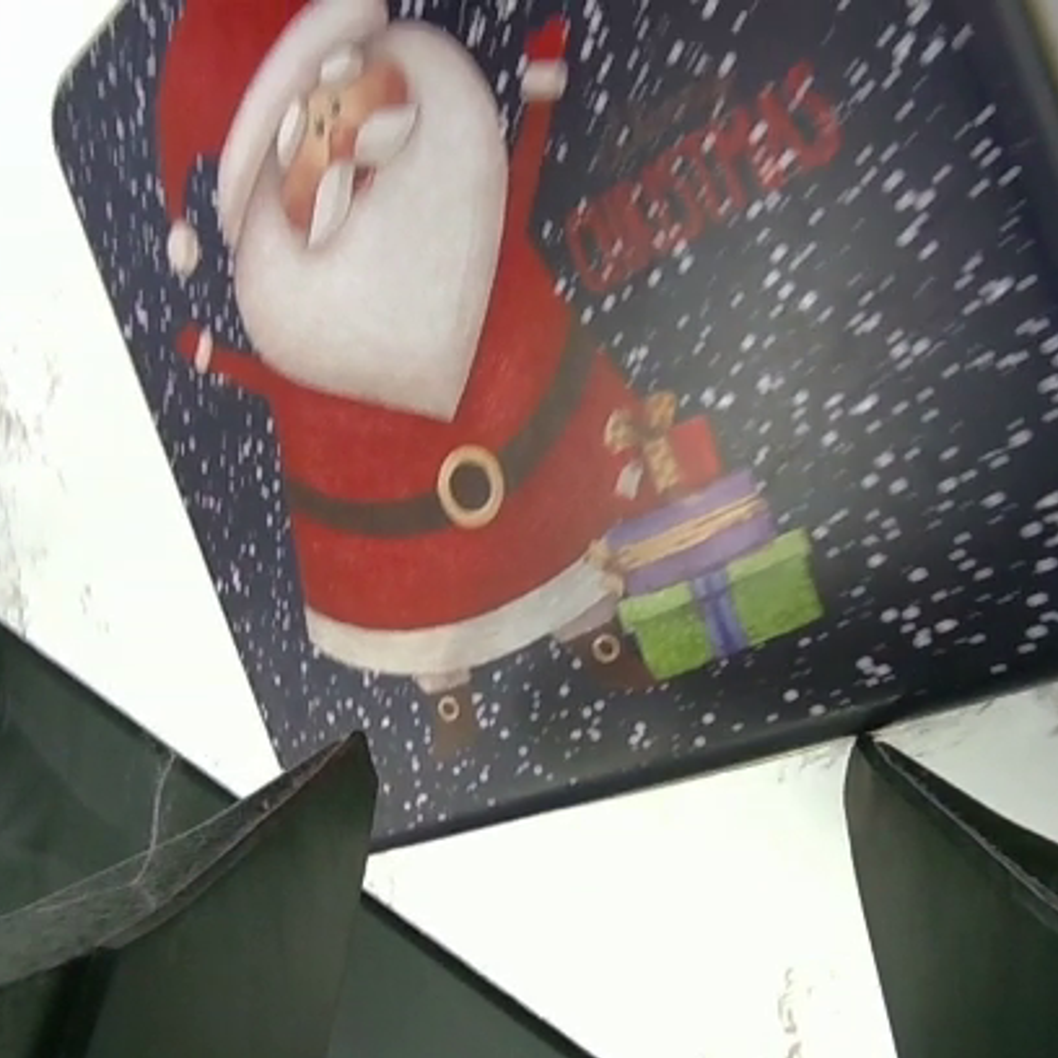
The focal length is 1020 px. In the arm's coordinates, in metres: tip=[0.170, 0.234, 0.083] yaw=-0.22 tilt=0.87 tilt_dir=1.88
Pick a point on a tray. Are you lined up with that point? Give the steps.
Tray: pixel (729, 299)
Spot straight below the gripper: (636, 751)
Error right in the picture: about 0.018 m
Error up in the picture: about 0.065 m
Picture right, in the arm's axes = (cos(yaw), sin(yaw)) = (cos(-0.22), sin(-0.22)) = (0.976, -0.218)
Picture up, in the arm's axes = (-sin(yaw), cos(yaw)) = (0.218, 0.976)
Move = error right * picture right + error up * picture up = 0.018 * (0.976, -0.218) + 0.065 * (0.218, 0.976) = (0.032, 0.060) m
New position = tip + move = (0.170, 0.234) + (0.032, 0.060) = (0.202, 0.294) m
Distance to move = sqrt(0.032^2 + 0.060^2) = 0.068 m
Lined up (within 0.02 m)? 0.068 >= 0.02, so no
